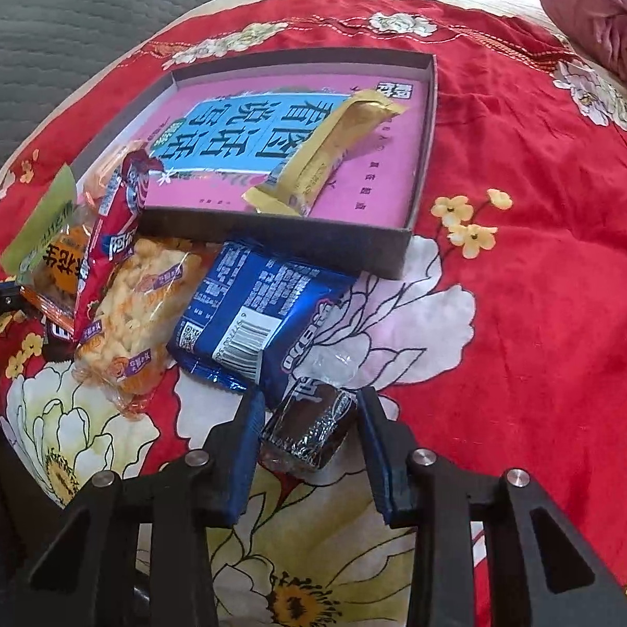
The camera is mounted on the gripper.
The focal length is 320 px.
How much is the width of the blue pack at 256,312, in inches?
My estimate is 2.3 in.
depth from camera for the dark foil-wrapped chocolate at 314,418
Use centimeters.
10.2 cm from the camera.
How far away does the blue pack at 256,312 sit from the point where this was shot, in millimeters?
Roughly 133 mm from the viewpoint.
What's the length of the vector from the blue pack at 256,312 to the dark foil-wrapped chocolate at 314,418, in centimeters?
I'd say 5.3 cm.
